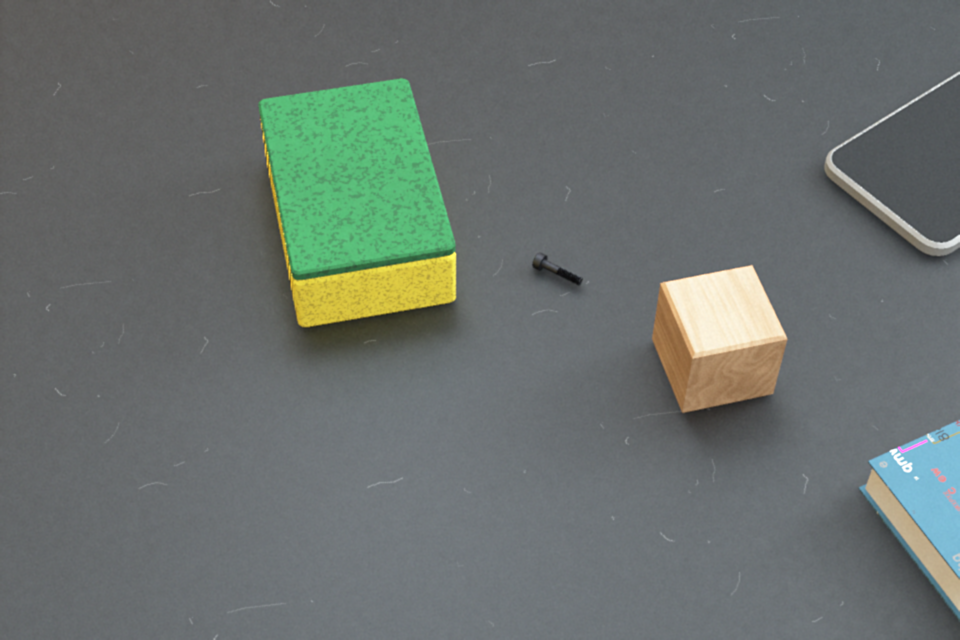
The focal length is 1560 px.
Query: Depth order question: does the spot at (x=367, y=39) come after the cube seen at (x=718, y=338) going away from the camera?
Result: yes
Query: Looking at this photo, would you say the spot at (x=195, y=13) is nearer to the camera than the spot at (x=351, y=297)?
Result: no
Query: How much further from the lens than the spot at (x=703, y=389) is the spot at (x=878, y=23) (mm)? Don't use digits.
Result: one hundred sixty-four millimetres
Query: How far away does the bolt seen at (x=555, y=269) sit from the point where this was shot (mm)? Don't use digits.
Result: six hundred eighty-one millimetres
